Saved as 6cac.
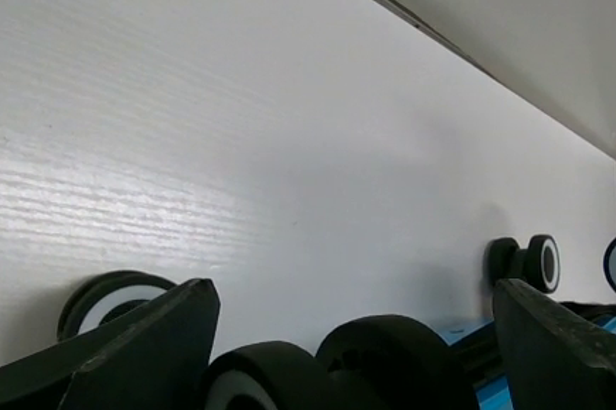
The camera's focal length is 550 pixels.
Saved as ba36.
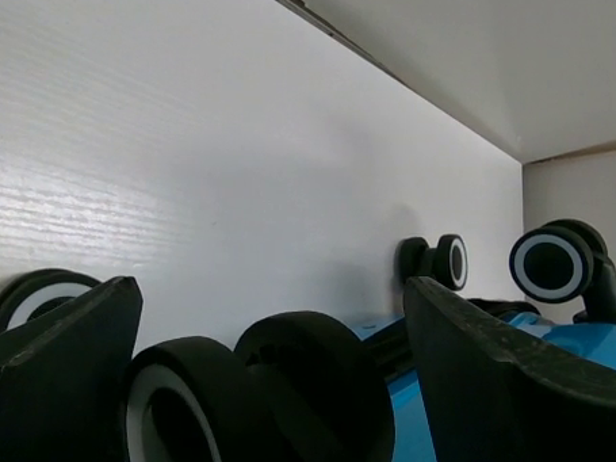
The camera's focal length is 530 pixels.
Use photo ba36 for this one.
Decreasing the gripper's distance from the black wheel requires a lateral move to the left.
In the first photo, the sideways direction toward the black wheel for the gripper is left.
